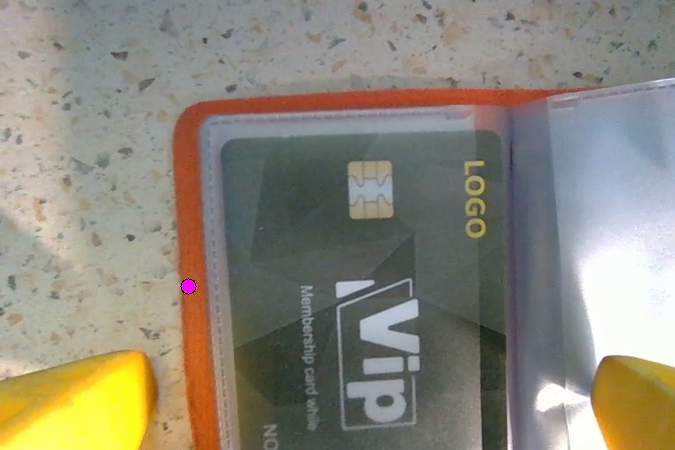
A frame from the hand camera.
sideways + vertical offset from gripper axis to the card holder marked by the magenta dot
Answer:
left 3.9 cm; up 1.6 cm
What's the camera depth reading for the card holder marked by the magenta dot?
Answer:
9.5 cm
